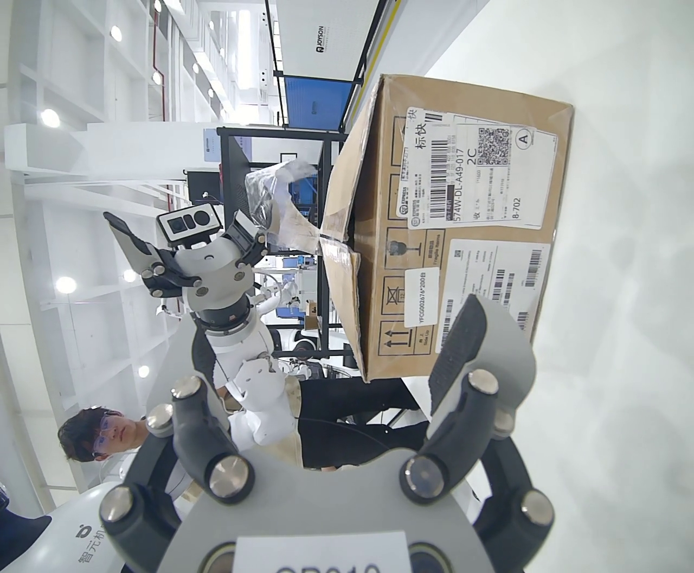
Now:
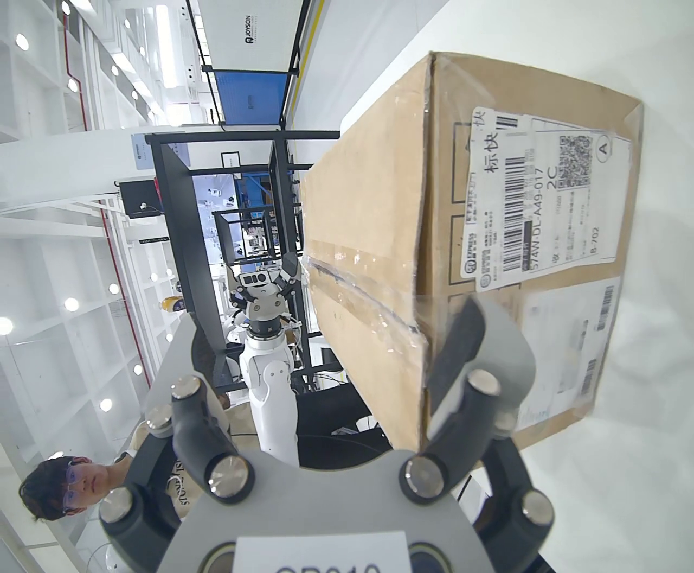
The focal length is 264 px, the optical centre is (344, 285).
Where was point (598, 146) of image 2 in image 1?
[518, 137]
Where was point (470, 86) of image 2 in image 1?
[406, 94]
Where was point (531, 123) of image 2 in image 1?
[453, 119]
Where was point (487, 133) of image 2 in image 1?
[417, 123]
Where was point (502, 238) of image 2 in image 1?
[429, 194]
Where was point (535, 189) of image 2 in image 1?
[457, 163]
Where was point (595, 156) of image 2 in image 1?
[514, 143]
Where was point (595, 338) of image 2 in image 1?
[524, 293]
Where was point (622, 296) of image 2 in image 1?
[553, 261]
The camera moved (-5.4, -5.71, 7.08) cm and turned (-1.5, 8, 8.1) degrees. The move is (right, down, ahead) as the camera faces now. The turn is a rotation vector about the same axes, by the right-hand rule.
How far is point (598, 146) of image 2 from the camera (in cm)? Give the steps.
In image 1: (518, 137)
Lens distortion: too large to triangulate
Depth ≈ 13.5 cm
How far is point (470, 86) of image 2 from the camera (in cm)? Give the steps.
In image 1: (406, 94)
Lens distortion: too large to triangulate
Depth ≈ 10.5 cm
